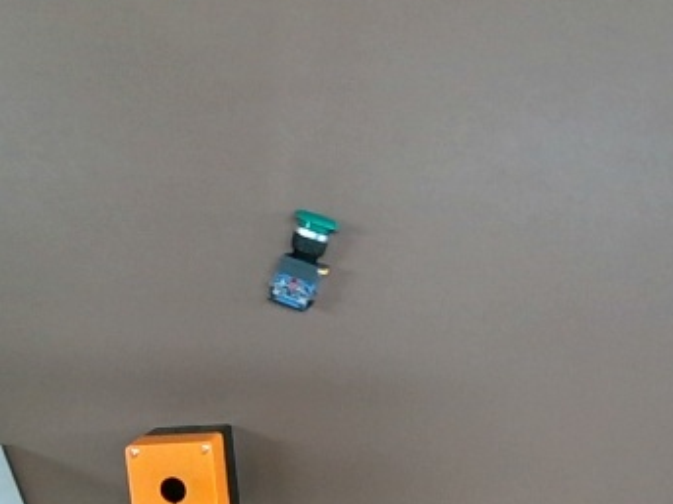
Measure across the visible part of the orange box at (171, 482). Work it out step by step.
Actual span: about 8.5 cm
Edge pixels: (129, 486), (235, 477)
Span in the image = sqrt((235 - 129)^2 + (486 - 477)^2) = 106 px
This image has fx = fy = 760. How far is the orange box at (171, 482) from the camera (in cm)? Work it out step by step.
Depth = focal length * actual span / span in the image = 760 * 8.5 / 106 = 60.9 cm
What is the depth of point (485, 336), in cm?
65.1
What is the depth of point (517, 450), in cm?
66.4
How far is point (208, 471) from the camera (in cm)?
61.1
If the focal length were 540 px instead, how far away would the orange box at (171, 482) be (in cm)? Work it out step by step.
Depth = focal length * actual span / span in the image = 540 * 8.5 / 106 = 43.3 cm
